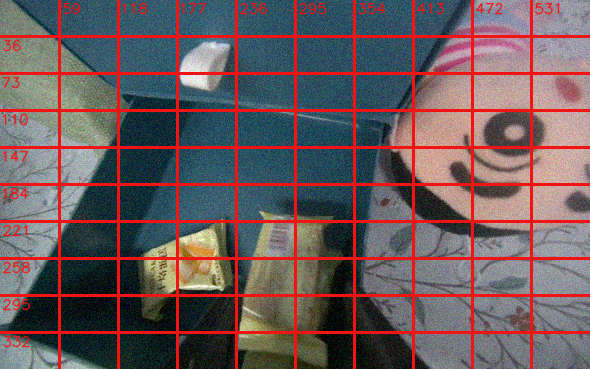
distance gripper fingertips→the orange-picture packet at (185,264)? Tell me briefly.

The orange-picture packet at (185,264) sits 3.9 in from the gripper's fingertips.

